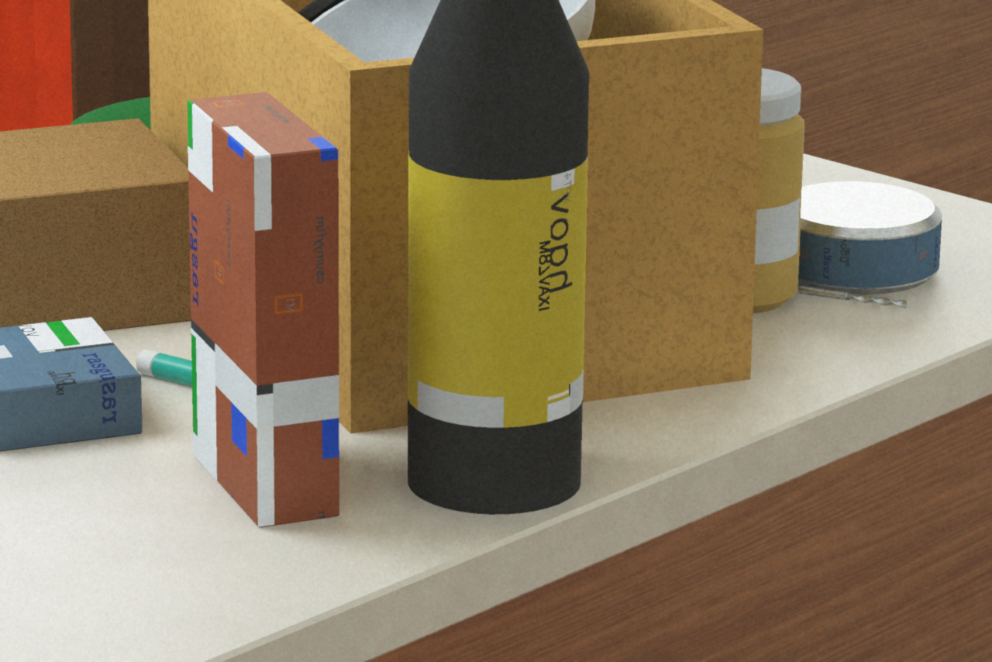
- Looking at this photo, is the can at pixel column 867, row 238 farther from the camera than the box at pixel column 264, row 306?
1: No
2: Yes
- 2
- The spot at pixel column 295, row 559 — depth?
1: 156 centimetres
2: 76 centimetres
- 1
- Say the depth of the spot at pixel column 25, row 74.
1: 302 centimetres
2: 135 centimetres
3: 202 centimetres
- 1
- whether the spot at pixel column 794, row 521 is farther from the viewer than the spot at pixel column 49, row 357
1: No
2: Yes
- 2
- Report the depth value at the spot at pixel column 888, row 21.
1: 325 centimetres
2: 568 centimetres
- 2
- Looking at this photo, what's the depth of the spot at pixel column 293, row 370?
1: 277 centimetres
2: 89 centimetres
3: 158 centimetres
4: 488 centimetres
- 3
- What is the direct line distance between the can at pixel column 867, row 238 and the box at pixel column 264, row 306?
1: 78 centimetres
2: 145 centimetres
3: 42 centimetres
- 3
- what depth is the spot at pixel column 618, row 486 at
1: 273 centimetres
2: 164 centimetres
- 2
